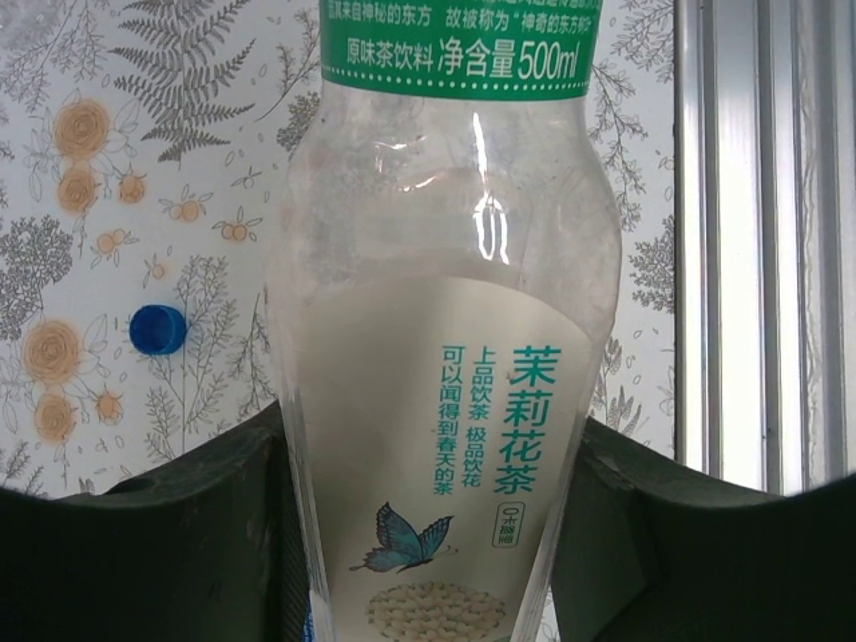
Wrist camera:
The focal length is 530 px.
From the camera's view, to catch the blue cap at column 158, row 328 before it topples sideways into the slim bottle at column 444, row 254, put the support on its left or right side?
[1] left [2] right

[2]

Comparing closeness to the camera, which of these claims is accurate: the blue cap at column 158, row 328 is nearer or the slim bottle at column 444, row 254 is nearer?
[1] the slim bottle is nearer [2] the blue cap is nearer

[1]

Suppose the blue cap at column 158, row 328 is centered in the frame; which way should the camera turn to center the slim bottle at column 444, row 254 instead, right or left?
[1] left [2] right

[2]

